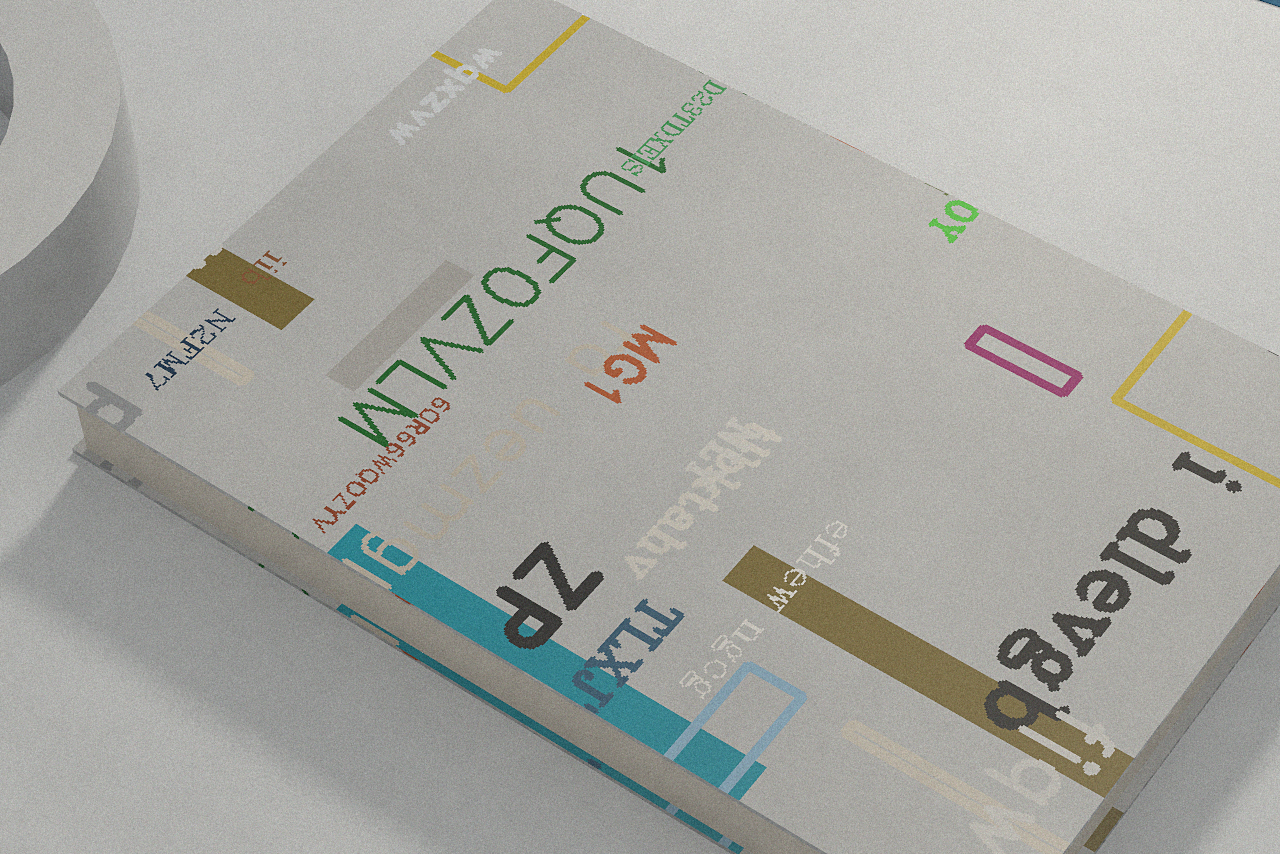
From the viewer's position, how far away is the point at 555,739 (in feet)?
1.563

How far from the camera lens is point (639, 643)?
470 mm

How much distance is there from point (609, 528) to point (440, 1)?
0.479ft

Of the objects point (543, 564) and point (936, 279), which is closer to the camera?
point (543, 564)

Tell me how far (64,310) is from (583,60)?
0.103 metres

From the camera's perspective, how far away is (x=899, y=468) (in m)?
0.491

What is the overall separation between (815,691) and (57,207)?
6.21 inches

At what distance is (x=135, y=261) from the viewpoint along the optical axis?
545 millimetres

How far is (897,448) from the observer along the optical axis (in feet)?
1.619

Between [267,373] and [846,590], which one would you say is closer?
[846,590]

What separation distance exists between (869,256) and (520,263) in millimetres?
59

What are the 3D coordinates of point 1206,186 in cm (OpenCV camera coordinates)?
(10.2, -4.3, 55.2)

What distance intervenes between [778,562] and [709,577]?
0.037 feet

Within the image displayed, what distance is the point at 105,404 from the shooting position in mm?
502

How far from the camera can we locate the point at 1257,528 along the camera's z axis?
1.581 ft

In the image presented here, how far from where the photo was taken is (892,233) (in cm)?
52.4

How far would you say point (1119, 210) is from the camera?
1.800 ft

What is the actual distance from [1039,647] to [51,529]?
164 mm

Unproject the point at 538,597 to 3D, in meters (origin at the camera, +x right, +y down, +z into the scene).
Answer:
(-0.016, 0.026, 0.476)

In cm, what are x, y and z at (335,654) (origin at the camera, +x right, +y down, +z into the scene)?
(-4.9, 3.6, 48.9)
